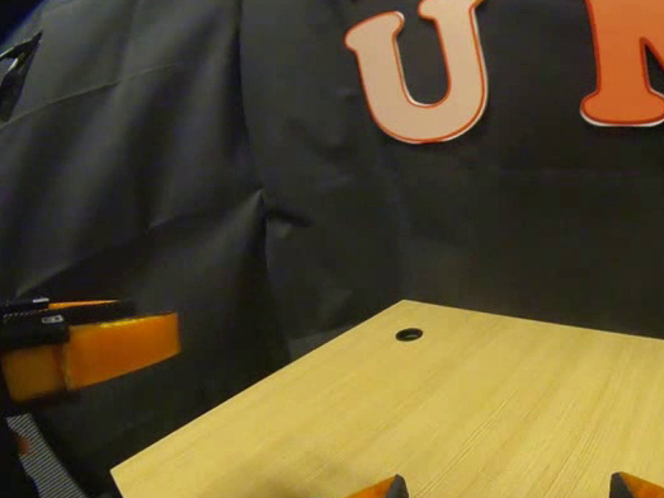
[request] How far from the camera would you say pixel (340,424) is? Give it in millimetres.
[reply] 452
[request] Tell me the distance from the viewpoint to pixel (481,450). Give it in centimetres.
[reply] 34
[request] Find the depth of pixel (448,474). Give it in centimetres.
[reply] 33
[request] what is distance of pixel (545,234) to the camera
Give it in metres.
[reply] 0.44
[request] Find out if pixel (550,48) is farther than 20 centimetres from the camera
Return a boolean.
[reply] true
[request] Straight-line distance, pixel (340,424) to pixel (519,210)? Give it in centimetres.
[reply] 37
